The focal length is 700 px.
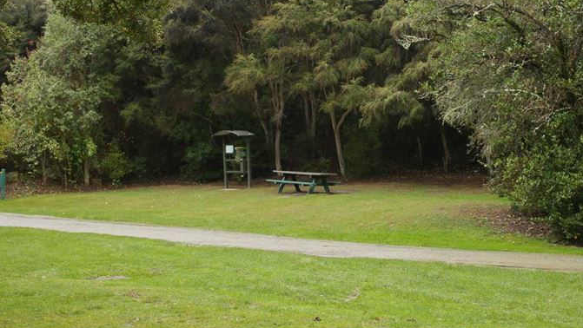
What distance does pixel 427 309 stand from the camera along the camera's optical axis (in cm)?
898

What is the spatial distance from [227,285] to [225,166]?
21.6 m

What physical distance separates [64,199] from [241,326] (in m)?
21.7

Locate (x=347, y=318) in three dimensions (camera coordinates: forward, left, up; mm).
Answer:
(8405, -673, -1827)

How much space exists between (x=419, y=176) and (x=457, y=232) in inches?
744

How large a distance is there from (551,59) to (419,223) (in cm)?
526

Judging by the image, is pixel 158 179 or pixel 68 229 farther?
pixel 158 179

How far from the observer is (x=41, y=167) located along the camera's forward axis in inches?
1374

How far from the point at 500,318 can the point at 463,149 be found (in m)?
29.4

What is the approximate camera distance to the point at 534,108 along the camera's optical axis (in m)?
16.1

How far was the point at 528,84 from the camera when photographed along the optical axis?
653 inches

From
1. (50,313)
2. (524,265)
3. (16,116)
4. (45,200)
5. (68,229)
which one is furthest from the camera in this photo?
(16,116)

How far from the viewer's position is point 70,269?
11.7 metres

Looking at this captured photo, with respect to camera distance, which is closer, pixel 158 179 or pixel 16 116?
pixel 16 116

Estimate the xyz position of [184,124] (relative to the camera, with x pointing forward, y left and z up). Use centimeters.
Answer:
(3737, 555, 208)

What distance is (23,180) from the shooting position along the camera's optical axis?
34.8 metres

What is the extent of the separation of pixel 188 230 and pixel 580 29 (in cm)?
1033

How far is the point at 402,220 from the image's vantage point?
18.4 metres

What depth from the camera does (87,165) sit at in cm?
3509

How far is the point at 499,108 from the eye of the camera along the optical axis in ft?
54.7

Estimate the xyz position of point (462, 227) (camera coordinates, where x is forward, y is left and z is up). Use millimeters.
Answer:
(17420, -4273, -1599)

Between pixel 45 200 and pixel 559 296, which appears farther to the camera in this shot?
pixel 45 200

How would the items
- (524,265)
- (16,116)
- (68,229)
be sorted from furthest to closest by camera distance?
(16,116), (68,229), (524,265)
